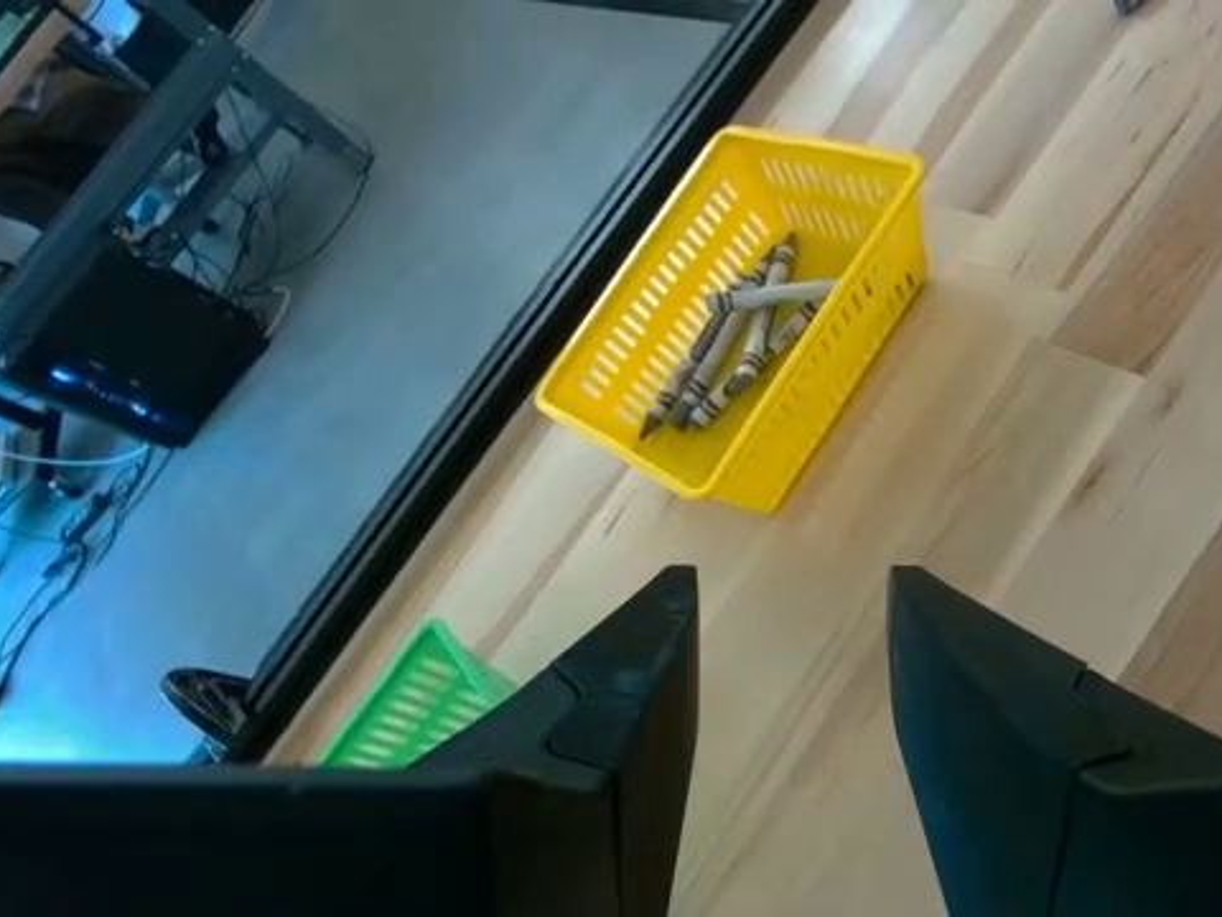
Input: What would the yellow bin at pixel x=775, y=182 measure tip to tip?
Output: 16.5 centimeters
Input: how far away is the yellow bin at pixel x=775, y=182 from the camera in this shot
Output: 37.3 centimeters
